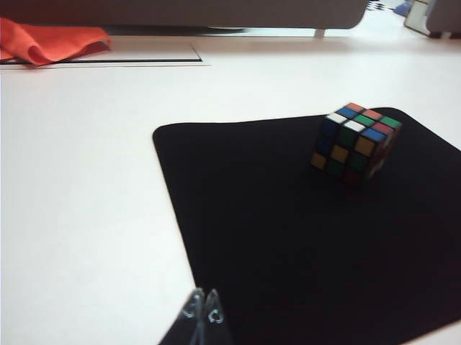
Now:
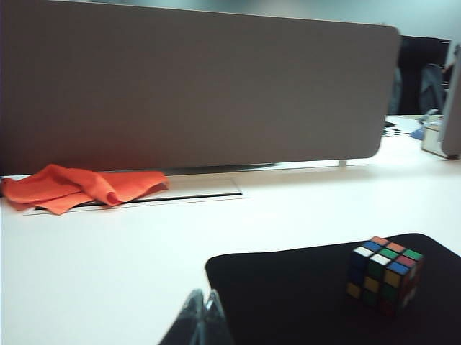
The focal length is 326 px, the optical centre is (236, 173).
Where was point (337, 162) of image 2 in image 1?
[314, 32]
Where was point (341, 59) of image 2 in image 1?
out of view
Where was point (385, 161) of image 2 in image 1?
[365, 34]
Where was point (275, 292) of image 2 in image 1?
[233, 162]
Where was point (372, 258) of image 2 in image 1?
[345, 124]
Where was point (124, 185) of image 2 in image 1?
[54, 42]
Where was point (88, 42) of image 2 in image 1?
out of view
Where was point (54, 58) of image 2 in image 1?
out of view
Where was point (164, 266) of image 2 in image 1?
[103, 133]
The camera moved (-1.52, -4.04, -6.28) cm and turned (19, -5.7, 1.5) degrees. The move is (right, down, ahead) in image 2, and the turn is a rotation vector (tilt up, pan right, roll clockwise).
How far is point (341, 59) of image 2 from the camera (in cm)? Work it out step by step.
In image 1: out of view, so can't triangulate
Depth: about 74.0 cm
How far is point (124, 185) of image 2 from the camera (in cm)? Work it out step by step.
In image 1: (54, 42)
Lens distortion: small
Without the rotation = (54, 42) rotated by (-19, 5.7, -1.5) degrees = (103, 164)
Shift in x = 103 - 124 = -21 px
Pixels from centre = 103 - 236 = -133 px
Depth = (focal length * move right - pixels from centre * move ahead) / shift = (326 * (-1.52) - (-133) * (-6.28)) / (-21) = (-495.52 - 835.24) / (-21) = -1330.76 / (-21) = 63.4 cm
